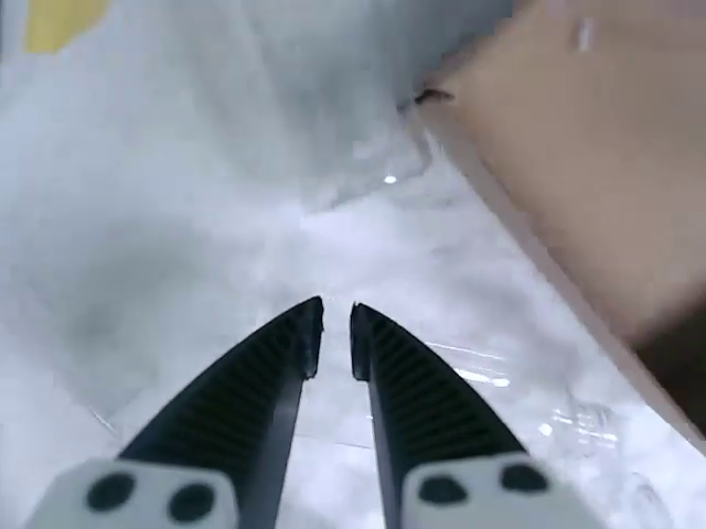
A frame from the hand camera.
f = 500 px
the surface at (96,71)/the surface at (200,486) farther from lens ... The surface at (96,71).
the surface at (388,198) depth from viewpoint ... 17.7 centimetres.
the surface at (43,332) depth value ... 18.7 centimetres.
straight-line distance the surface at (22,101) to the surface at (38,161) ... 2.0 centimetres.
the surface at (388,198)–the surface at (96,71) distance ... 10.8 centimetres.
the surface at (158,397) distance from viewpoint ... 19.3 centimetres.
